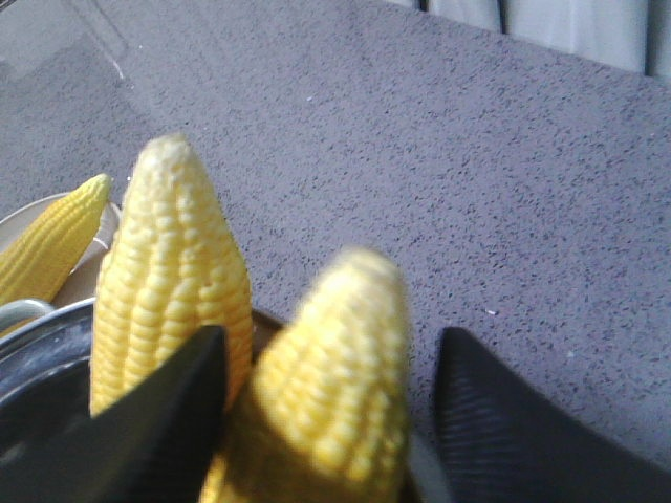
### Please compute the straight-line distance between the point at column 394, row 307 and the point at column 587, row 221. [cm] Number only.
23.9

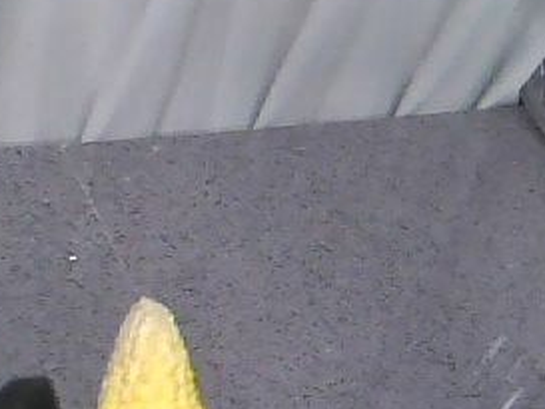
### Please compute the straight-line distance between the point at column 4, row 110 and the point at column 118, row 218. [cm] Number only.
9.0

